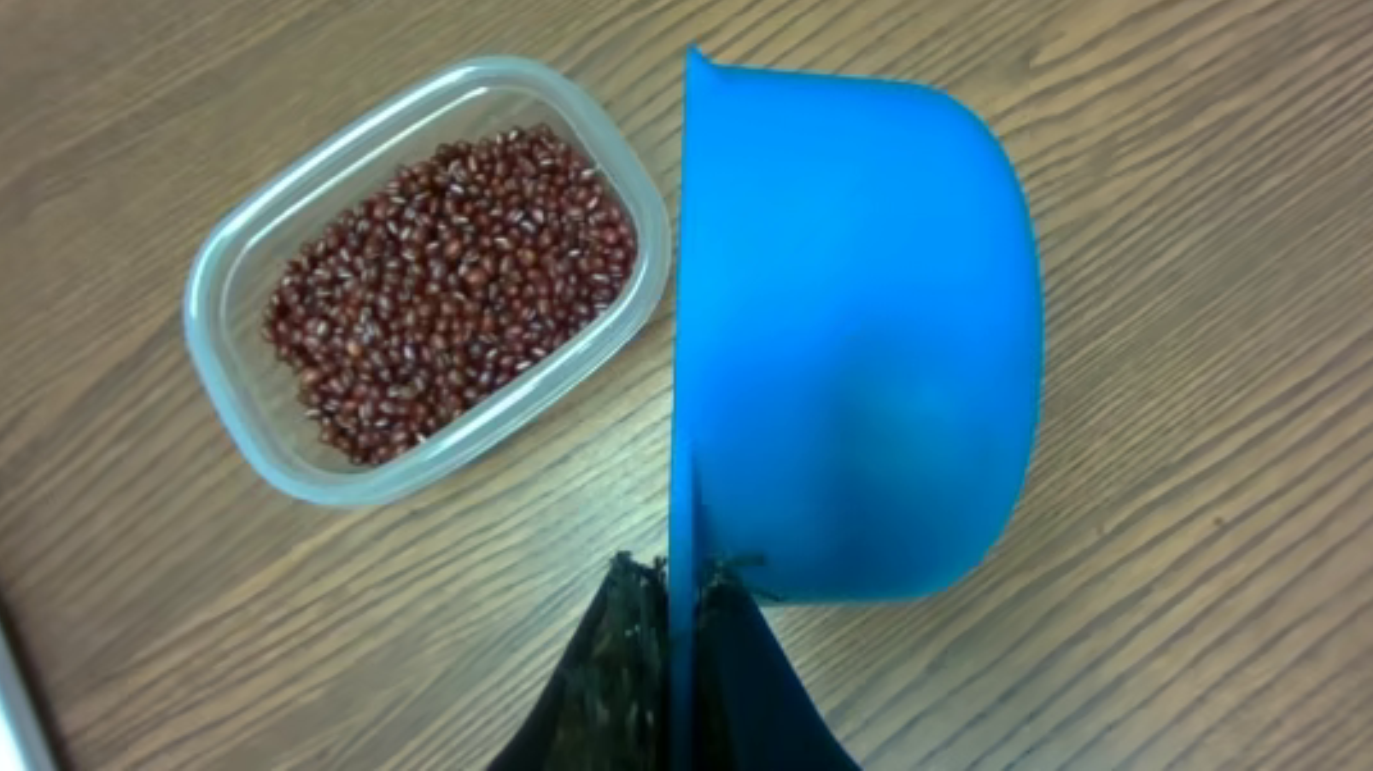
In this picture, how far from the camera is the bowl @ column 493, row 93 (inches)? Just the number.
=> 11.8
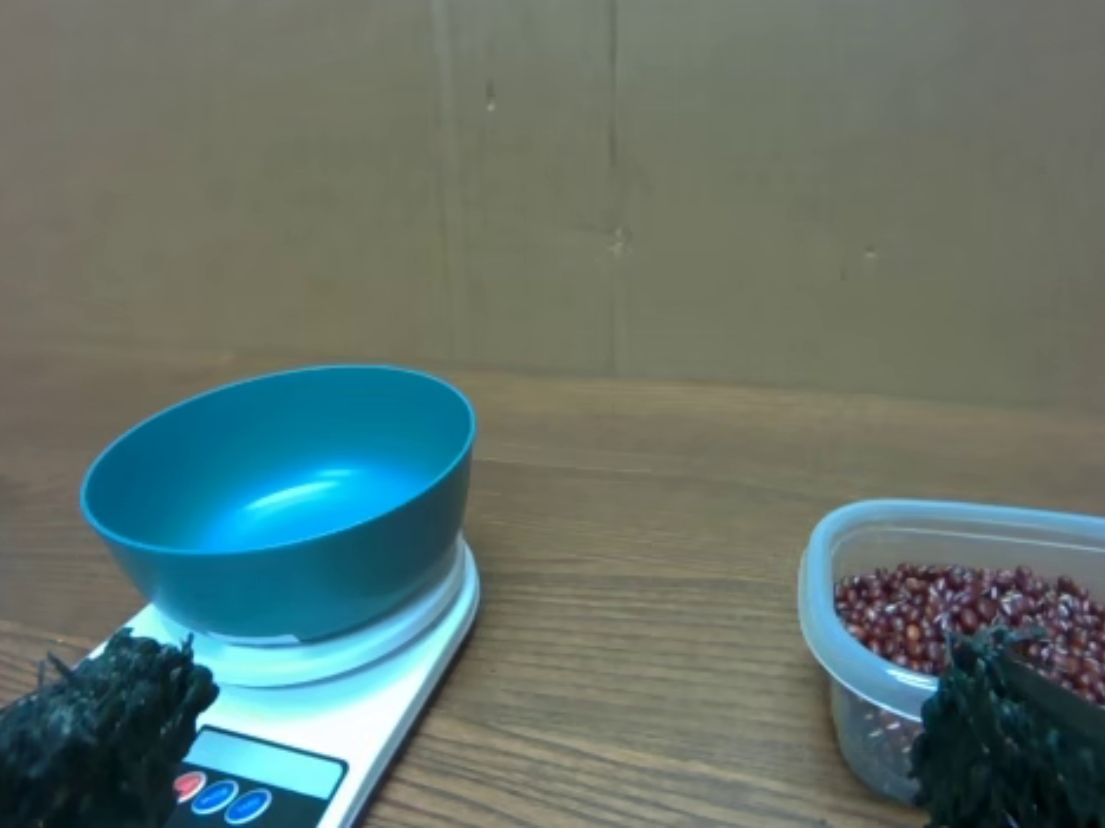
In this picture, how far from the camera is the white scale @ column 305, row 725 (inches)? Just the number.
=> 11.7
